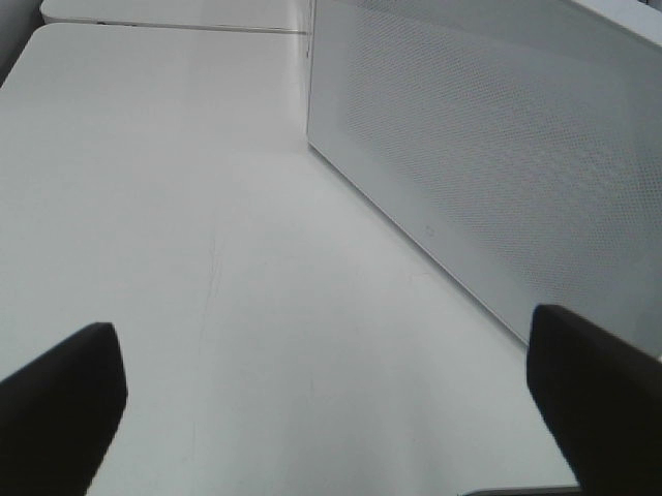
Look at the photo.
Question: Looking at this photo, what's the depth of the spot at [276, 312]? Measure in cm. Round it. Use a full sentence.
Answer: In this image, the depth of the spot at [276, 312] is roughly 41cm.

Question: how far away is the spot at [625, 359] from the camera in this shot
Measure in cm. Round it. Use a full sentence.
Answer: Along the camera's viewing axis, the spot at [625, 359] is 9cm out.

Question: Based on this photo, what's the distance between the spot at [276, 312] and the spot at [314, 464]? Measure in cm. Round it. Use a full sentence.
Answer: The estimated distance from the spot at [314, 464] to the spot at [276, 312] is 12cm.

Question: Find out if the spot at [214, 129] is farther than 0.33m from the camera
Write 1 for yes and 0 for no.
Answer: 1

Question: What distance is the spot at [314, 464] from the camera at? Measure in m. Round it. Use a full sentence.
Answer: Seen from the camera, the spot at [314, 464] lies at a depth of 0.34m.

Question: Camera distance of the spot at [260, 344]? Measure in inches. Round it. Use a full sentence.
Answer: The spot at [260, 344] lies at roughly 15in from the camera.

